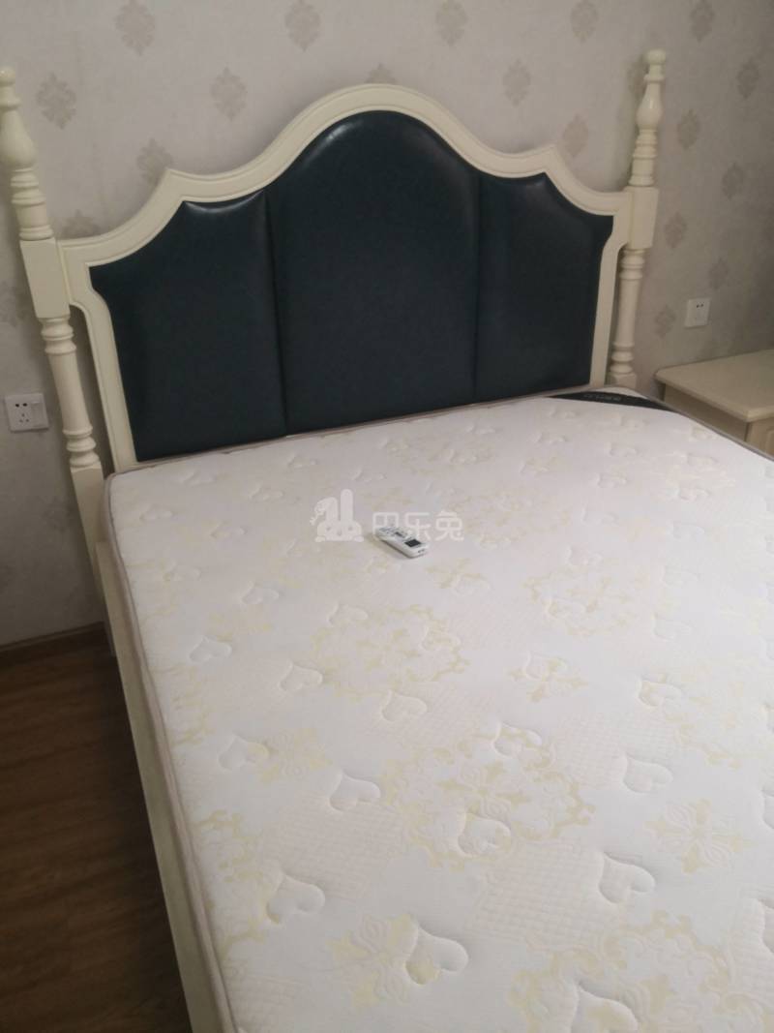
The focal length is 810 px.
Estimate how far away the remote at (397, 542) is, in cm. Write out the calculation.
Edges: (377, 528), (423, 554)
Physical size ≈ 10.6 cm
Size in the image = √((423 − 377)² + (554 − 528)²) = 53 px
Distance from the camera = focal length × physical size ÷ size in the image = 810 × 10.6 ÷ 53 = 162.0 cm
